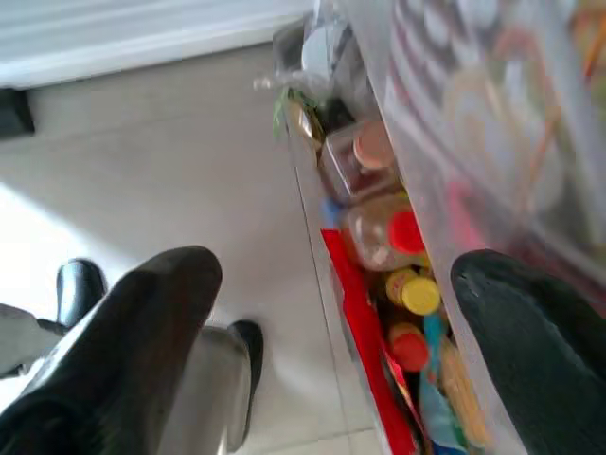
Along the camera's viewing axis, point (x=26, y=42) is 55.1 cm out.
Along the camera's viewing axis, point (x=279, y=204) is 66.8 cm out.
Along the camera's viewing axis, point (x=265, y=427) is 66.2 cm out.
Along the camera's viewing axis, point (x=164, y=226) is 66.1 cm out.
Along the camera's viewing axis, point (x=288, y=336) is 66.4 cm out.
